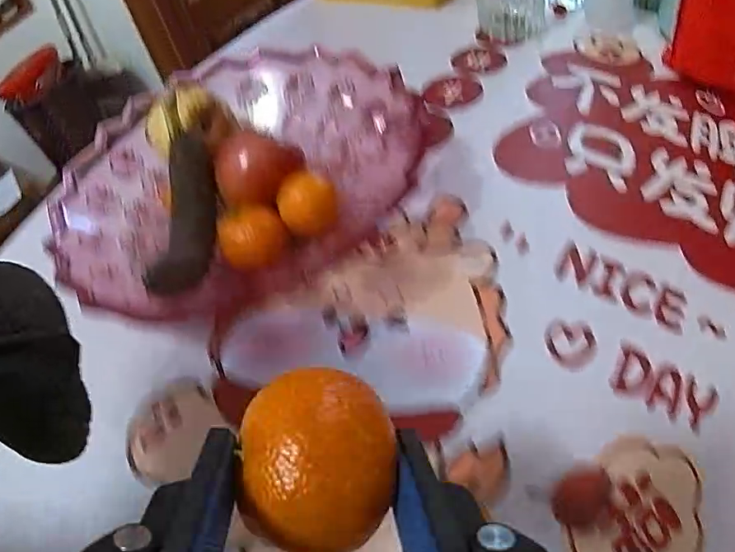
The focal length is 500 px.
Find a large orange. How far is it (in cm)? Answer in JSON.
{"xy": [316, 460], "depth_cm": 10.1}
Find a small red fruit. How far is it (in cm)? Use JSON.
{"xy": [578, 497], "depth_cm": 19.9}
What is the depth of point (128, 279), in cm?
32.0
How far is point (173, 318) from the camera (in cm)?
25.2
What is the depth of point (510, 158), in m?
0.358
